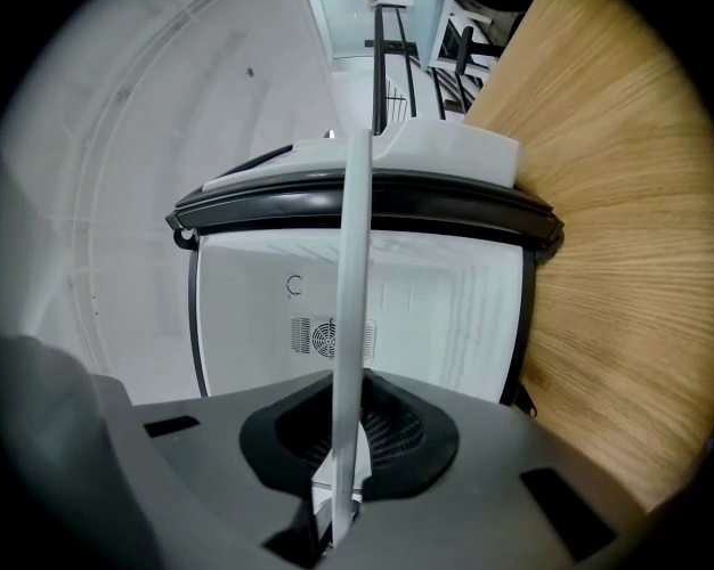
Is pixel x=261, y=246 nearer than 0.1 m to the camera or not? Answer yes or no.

no

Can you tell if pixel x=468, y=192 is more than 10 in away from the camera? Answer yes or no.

no

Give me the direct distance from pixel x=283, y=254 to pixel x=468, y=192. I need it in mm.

Roughly 254 mm.

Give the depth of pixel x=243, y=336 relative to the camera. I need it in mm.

I'd estimate 275 mm.

